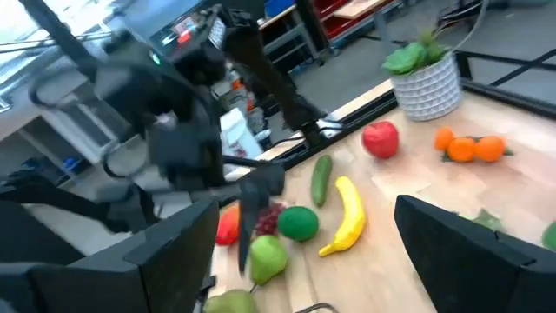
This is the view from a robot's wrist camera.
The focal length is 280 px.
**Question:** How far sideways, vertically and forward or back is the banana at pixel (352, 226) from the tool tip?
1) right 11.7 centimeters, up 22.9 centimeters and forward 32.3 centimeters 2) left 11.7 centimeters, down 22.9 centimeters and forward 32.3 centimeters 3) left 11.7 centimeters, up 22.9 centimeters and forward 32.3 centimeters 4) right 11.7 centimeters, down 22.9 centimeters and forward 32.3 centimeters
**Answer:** 4

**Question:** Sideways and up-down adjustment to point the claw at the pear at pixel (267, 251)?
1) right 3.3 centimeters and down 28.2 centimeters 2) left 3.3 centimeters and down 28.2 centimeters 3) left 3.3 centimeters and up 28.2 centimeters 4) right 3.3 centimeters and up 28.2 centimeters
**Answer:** 2

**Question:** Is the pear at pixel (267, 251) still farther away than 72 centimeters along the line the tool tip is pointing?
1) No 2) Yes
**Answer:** 1

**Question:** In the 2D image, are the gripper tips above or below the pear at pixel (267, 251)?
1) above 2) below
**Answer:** 1

